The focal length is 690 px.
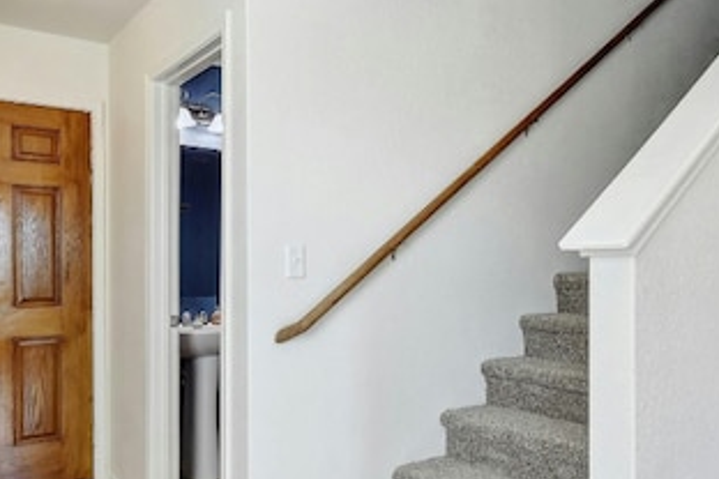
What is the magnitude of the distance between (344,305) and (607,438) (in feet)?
3.54

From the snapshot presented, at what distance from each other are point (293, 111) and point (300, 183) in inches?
9.3

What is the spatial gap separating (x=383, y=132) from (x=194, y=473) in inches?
85.3

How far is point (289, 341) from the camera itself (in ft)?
7.48

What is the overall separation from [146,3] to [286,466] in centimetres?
209

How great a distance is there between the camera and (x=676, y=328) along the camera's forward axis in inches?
63.4

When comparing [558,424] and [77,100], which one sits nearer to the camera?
[558,424]

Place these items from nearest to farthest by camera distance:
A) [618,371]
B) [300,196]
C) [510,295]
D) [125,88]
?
[618,371]
[300,196]
[510,295]
[125,88]

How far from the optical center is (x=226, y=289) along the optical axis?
2.34 metres

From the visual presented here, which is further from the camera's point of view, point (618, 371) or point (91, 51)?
point (91, 51)

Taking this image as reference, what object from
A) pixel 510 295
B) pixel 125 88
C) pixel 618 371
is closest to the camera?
pixel 618 371

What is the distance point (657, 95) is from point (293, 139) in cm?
216

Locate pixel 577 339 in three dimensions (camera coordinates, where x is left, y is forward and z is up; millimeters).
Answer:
(-828, 2607, -382)

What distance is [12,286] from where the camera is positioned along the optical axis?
11.0 ft

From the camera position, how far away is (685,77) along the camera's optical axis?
3.65 meters

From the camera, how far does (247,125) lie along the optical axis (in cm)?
220

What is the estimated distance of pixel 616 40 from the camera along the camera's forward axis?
3.17 meters

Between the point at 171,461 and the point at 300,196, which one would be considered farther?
the point at 171,461

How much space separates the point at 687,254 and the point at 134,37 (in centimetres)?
262

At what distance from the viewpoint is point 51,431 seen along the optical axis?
342cm

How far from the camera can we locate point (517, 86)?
9.45ft

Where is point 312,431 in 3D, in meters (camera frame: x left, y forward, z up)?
(0.16, 2.33, -0.65)

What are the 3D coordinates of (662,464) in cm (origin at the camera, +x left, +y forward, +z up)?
(-70, 157, -52)
